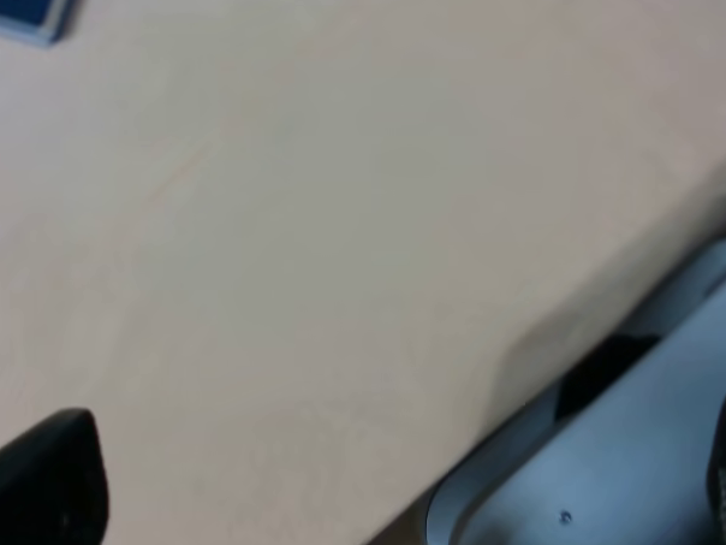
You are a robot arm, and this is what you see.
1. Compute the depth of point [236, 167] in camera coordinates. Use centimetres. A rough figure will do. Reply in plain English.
From the viewpoint of this photo, point [236, 167] is 39 centimetres away.
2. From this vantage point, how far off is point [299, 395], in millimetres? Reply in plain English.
In this image, the depth of point [299, 395] is roughly 369 millimetres.
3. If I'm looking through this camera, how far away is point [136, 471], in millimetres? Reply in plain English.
In this image, the depth of point [136, 471] is roughly 360 millimetres.
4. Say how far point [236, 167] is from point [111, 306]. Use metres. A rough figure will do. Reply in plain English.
The distance of point [236, 167] from point [111, 306] is about 0.10 metres.
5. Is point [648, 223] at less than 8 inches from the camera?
no
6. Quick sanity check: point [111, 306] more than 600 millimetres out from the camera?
no
